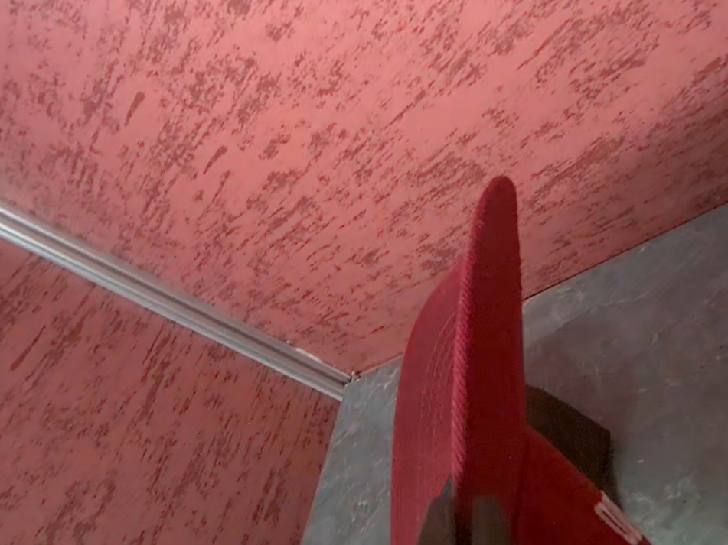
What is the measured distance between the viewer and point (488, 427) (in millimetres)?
102

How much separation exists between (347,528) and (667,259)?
0.54 m

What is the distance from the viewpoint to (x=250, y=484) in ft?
2.96

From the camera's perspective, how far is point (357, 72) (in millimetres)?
454

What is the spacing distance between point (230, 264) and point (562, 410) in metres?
0.52

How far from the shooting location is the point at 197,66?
1.664ft

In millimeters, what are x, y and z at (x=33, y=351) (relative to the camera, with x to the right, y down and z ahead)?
(-435, 96, 814)

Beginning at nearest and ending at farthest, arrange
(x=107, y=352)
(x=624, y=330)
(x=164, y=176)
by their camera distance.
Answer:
(x=624, y=330) < (x=164, y=176) < (x=107, y=352)

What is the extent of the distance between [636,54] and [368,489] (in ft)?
2.02

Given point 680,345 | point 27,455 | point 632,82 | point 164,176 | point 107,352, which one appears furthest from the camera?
point 107,352

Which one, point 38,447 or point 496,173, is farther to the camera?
point 38,447

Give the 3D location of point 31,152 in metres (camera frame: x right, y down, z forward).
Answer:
(-0.387, -0.138, 0.702)

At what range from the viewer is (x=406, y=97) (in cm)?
46.0

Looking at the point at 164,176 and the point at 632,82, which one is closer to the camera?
the point at 632,82

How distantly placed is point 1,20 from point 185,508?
24.68 inches

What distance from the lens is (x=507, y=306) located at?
0.12 m

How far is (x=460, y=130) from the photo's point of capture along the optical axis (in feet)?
1.54

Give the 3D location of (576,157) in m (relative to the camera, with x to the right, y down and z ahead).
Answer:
(0.201, -0.102, 0.455)

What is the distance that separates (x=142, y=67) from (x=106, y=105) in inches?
3.31

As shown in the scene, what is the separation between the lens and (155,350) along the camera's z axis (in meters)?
0.89

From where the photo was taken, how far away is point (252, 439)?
926 millimetres

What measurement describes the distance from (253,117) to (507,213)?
448 mm

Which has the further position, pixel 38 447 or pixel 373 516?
pixel 38 447
